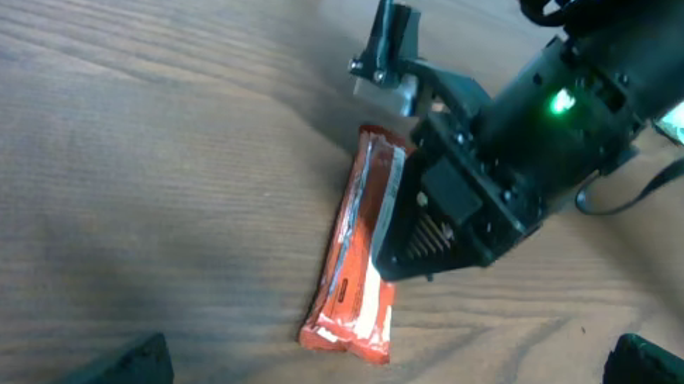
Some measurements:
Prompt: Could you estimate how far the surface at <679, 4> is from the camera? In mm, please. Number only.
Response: 148

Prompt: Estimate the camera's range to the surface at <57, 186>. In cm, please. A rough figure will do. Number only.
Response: 24

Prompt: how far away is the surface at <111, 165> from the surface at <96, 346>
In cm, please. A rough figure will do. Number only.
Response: 10

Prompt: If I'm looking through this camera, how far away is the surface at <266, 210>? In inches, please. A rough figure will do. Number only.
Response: 11

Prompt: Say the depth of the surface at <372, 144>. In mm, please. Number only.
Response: 314

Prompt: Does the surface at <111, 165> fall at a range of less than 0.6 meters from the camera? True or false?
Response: true

